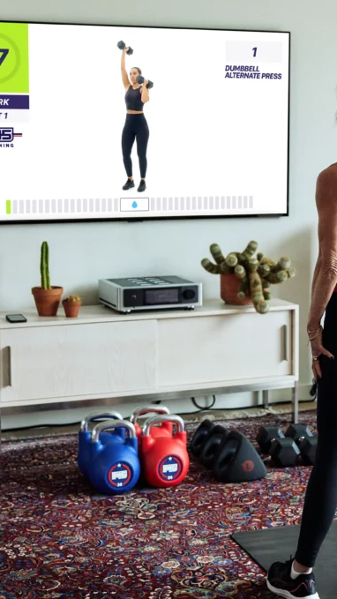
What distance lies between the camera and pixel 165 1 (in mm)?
4438

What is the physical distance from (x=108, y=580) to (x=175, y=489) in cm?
86

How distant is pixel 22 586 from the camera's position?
108 inches

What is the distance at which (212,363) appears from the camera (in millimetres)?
4277

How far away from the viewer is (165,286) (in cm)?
419

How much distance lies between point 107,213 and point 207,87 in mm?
798

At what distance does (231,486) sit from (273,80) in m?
2.11

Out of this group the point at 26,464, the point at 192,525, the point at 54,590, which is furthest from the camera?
the point at 26,464

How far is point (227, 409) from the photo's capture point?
4793 mm

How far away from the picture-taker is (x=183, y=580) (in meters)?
2.77

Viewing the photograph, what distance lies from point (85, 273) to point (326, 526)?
7.39 feet

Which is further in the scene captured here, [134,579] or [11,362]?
[11,362]

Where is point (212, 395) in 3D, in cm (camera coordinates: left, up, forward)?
(-22, -48, 465)

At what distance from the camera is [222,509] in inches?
133

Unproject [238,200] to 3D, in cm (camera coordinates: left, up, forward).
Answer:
(-35, 50, 464)

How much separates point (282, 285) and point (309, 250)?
235 mm

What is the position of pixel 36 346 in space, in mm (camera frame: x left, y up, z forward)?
(565, -200, 3975)

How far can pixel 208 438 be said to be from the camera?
3936mm

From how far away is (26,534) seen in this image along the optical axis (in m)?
3.17

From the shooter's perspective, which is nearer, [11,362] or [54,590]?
[54,590]

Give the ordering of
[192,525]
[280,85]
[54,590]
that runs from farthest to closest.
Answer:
[280,85], [192,525], [54,590]

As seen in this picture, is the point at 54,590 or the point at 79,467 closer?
the point at 54,590

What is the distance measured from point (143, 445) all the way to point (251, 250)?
1214 millimetres
